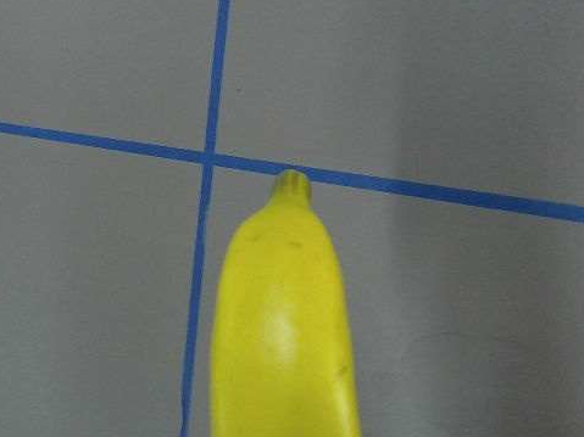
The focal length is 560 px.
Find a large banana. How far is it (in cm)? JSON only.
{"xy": [287, 431], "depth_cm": 12.6}
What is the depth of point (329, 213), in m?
0.414
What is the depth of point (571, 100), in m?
0.338
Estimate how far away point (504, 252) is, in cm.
36.3
